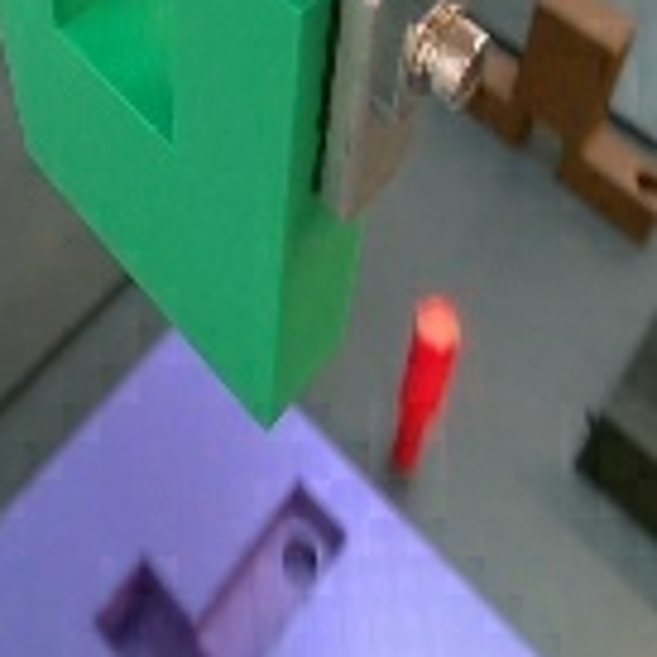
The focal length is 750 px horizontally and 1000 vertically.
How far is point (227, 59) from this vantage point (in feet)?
0.422

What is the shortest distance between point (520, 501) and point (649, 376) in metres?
0.106

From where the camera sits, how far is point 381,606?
1.205 feet

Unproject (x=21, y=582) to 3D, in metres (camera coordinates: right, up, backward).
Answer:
(-0.146, -0.091, -0.350)

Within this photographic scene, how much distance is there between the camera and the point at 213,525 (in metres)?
0.376

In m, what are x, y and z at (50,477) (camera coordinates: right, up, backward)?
(-0.142, -0.057, -0.375)

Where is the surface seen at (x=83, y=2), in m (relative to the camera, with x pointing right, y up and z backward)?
(-0.059, 0.059, -0.172)

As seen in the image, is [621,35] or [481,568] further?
[621,35]

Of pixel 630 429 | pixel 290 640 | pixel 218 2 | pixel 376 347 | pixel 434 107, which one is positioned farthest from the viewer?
pixel 434 107

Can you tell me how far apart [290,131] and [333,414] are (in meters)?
0.353

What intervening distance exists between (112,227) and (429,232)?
374 millimetres

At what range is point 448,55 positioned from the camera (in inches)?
4.49

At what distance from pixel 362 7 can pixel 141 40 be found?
3.07 inches

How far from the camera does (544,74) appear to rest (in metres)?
0.544

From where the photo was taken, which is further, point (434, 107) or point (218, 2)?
point (434, 107)

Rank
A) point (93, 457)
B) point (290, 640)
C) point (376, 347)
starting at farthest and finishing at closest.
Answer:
1. point (376, 347)
2. point (93, 457)
3. point (290, 640)

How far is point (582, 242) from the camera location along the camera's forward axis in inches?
22.02

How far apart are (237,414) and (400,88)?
0.979 ft

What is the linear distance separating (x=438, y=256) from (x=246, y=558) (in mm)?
234

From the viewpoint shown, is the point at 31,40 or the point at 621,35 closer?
the point at 31,40

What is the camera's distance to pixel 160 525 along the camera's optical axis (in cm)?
37.2

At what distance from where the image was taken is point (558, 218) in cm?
56.8

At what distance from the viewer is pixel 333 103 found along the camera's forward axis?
0.423 ft
